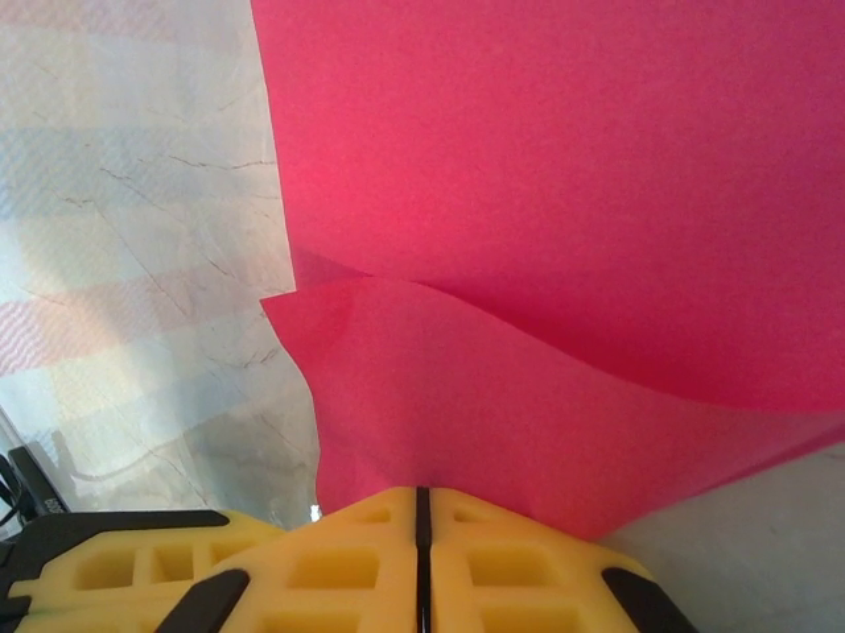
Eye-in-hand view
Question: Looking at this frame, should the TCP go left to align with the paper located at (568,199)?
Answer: no

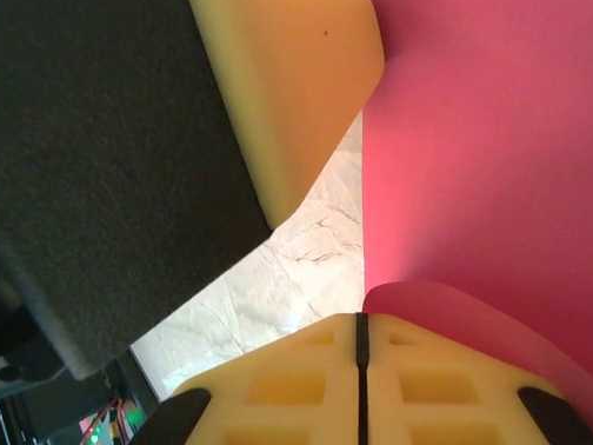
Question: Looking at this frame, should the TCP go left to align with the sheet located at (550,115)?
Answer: no

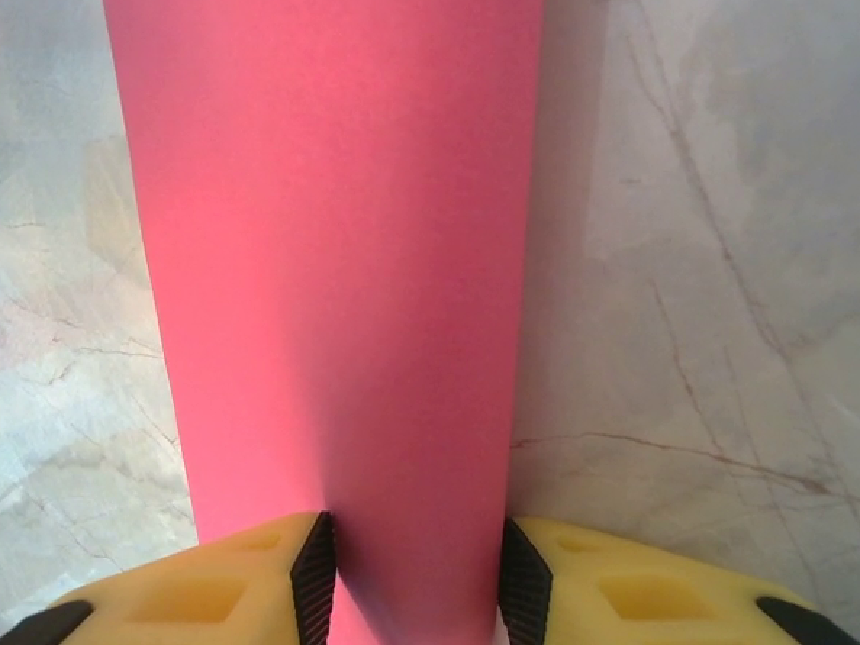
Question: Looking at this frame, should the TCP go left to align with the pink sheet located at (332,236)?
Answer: yes

